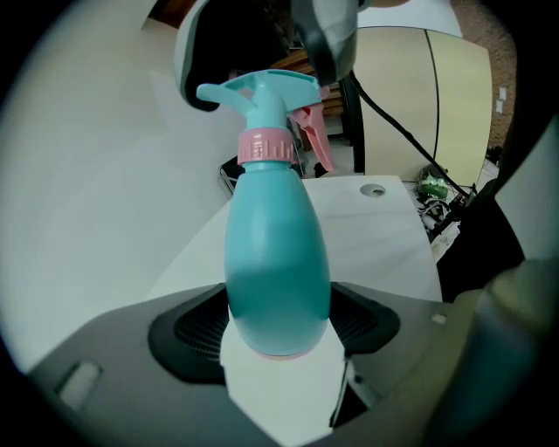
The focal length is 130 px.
1. From the camera, how far is the pink ribbed collar at (263, 146)? Reply in plain English.
66mm.
2. What depth would a depth sensor at the camera report for the point at (161, 266)? Reply in plain English.
About 762mm from the camera.
3. At what distance from the camera does the point at (382, 159) appear? Reply in plain English.
It's roughly 1140mm from the lens.
4. Say the depth of the point at (185, 286). Reply in plain English.
It's roughly 258mm from the lens.
5. Could you check which is nearer to the camera, the point at (361, 251) or the point at (283, 153)? Reply in plain English.
Looks like the point at (283, 153).
